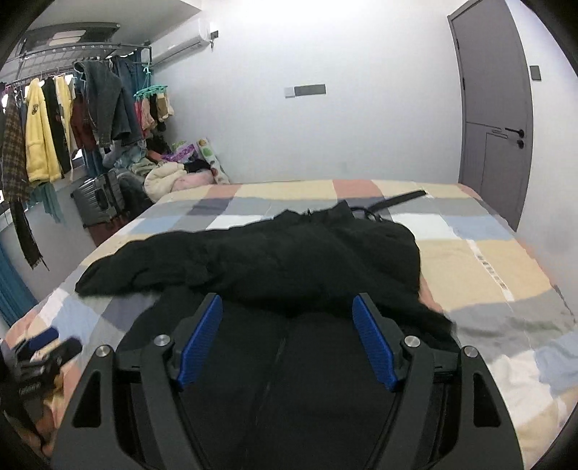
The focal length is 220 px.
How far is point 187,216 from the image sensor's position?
86.8 cm

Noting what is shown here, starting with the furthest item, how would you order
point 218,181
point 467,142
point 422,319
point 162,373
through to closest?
point 218,181 → point 467,142 → point 422,319 → point 162,373

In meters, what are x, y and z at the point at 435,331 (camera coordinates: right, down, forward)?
(0.222, 0.139, 0.259)

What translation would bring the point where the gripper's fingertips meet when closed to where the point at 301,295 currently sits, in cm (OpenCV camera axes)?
(2.1, 5.3, 21.3)

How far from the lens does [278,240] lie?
409 mm

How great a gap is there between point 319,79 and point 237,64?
2.484 feet

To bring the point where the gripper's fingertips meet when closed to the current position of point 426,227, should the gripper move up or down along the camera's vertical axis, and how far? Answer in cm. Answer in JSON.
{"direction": "up", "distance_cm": 6.9}

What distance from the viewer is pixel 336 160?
5.976 ft

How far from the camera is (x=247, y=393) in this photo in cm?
22.2

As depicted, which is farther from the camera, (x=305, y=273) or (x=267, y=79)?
(x=267, y=79)

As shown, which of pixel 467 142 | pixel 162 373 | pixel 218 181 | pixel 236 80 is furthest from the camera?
pixel 218 181

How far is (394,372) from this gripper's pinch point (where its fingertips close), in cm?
7.9

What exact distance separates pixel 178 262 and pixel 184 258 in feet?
0.062

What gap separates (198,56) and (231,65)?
41.3 centimetres

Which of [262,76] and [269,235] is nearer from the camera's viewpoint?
[269,235]

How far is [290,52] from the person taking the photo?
4.547 ft

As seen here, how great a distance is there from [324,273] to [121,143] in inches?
76.12

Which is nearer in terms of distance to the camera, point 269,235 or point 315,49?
point 269,235

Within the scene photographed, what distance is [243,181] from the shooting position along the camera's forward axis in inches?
83.38

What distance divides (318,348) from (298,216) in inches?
16.07

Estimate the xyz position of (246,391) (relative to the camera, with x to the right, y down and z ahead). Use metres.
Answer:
(-0.051, 0.188, 0.225)

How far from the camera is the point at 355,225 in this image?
0.509 m

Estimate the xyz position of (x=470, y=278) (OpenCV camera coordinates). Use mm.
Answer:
(420, 91, 374)

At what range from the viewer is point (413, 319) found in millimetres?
294

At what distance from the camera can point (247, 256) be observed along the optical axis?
1.292 feet

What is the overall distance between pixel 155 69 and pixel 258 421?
9.379 ft

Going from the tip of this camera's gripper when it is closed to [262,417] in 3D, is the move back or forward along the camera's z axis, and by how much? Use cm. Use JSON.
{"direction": "forward", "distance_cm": 6.3}
